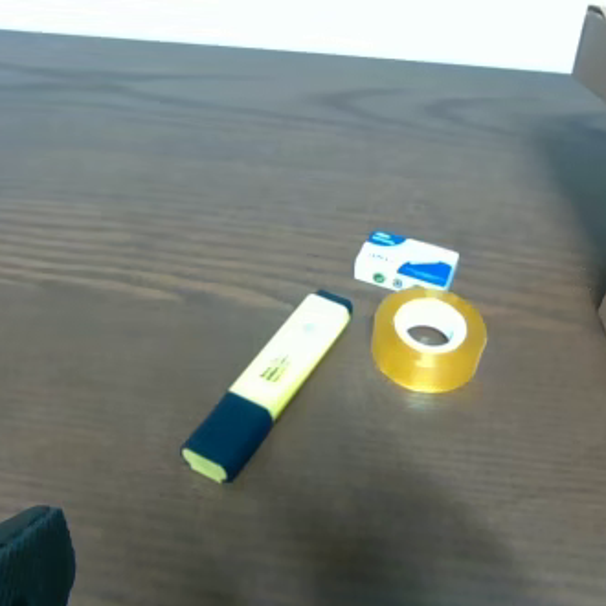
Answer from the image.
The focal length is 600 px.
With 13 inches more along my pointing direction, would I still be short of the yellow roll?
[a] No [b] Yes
[a]
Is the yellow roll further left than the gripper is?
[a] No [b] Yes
[a]
